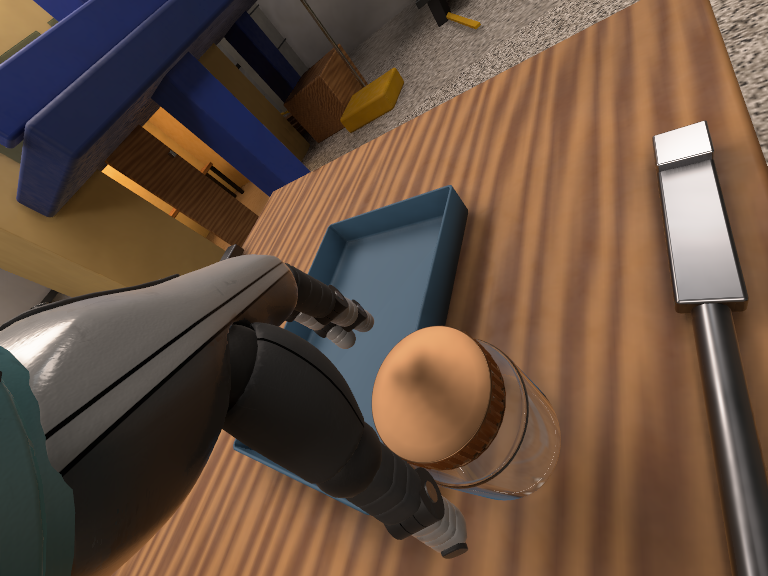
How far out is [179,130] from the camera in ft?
14.530

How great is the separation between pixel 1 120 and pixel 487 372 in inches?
87.37

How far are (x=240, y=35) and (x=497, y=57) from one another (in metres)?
3.144

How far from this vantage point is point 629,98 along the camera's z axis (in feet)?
1.226

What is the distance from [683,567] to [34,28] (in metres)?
3.906

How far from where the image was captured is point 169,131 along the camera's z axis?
450.0cm

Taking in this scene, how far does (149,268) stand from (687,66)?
10.637 ft

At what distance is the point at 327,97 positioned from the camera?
3353 mm

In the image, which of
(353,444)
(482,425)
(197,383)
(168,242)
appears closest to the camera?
(197,383)

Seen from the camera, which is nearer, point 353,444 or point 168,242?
point 353,444

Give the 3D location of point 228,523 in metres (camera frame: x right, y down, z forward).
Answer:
(-0.197, 0.298, 0.414)

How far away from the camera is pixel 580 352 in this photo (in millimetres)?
270

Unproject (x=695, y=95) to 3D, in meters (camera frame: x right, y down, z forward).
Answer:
(0.310, -0.192, 0.326)

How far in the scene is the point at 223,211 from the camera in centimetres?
317.0

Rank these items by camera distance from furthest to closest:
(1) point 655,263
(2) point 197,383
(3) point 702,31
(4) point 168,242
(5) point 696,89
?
(4) point 168,242
(3) point 702,31
(5) point 696,89
(1) point 655,263
(2) point 197,383

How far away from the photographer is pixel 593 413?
0.244 metres

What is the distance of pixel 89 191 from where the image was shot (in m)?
2.442

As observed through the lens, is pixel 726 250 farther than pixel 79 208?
No

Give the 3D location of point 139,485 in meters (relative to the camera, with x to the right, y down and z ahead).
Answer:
(-0.038, 0.031, 0.051)

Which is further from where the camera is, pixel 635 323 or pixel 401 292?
pixel 401 292

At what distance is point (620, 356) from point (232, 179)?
570.4 centimetres

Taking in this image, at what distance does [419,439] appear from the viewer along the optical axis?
0.187 m

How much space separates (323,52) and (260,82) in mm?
1210
